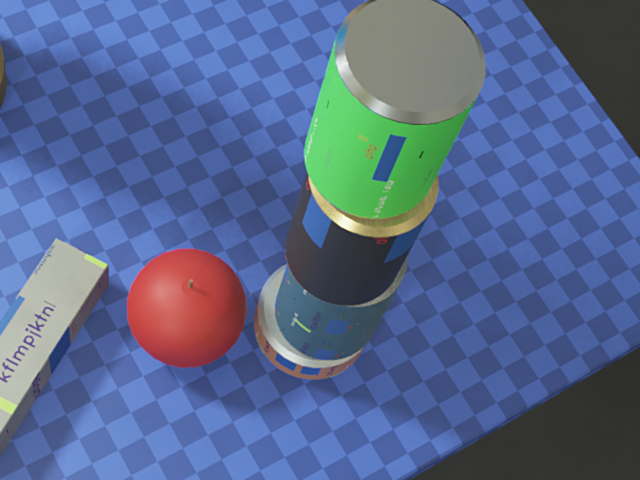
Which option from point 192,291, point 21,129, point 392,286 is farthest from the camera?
point 21,129

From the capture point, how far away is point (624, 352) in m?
0.944

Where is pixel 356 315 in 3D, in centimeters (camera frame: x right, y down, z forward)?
(2.3, 4.8, 77.8)

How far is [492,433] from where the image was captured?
60.91 inches

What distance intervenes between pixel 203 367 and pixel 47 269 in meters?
0.131

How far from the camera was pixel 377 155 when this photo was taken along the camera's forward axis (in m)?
0.598

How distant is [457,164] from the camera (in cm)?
98.6

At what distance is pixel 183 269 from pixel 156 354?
0.062 metres

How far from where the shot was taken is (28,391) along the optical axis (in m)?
0.818

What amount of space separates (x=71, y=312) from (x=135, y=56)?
0.243m

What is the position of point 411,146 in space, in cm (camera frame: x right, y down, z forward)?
(4.4, -4.5, 58.7)

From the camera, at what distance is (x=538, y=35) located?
1.053 meters

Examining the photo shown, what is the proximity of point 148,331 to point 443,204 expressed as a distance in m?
0.273

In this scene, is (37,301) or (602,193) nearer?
(37,301)

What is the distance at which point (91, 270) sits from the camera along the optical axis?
0.858 meters

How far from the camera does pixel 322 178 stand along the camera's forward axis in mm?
647

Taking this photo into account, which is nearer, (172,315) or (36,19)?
(172,315)
